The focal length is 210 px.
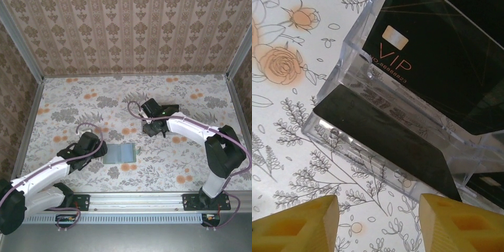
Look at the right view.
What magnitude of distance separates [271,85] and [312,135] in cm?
4.8

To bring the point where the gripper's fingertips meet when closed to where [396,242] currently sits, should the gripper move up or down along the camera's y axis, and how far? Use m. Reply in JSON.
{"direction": "down", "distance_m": 0.063}

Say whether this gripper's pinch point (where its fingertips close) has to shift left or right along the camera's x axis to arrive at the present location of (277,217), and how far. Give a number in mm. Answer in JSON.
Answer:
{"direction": "left", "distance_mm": 36}

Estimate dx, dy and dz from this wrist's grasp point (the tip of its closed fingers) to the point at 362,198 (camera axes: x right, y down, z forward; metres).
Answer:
(-0.013, 0.023, 0.073)

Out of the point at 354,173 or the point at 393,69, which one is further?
the point at 354,173

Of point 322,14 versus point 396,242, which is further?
point 396,242

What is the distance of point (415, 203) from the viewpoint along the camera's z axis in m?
0.17

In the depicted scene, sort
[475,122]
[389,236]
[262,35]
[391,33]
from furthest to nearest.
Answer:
1. [389,236]
2. [262,35]
3. [475,122]
4. [391,33]

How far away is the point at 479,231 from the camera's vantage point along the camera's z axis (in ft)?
0.20

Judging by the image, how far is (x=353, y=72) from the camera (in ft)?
0.52

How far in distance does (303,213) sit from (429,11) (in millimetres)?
87

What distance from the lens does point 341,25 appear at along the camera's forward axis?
6.08 inches

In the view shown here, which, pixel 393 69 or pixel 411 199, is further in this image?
pixel 411 199

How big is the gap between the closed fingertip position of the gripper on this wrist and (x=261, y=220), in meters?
0.05

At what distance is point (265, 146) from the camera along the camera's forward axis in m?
0.15

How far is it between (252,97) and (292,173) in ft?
0.20

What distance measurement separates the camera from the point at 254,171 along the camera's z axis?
0.493ft

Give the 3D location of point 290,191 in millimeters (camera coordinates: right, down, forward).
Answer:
(-67, 50, 156)

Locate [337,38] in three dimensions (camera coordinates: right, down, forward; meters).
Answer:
(-0.031, -0.066, 0.155)

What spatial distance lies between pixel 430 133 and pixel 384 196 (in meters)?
0.07

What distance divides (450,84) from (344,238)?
0.14 meters

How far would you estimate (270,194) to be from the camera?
0.15 meters

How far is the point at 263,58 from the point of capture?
0.480 feet

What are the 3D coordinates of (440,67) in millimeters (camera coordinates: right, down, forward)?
(29, -27, 94)

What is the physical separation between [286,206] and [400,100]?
121 mm

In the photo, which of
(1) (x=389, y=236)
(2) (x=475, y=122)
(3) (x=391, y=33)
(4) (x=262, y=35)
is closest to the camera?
(3) (x=391, y=33)

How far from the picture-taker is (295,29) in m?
0.15
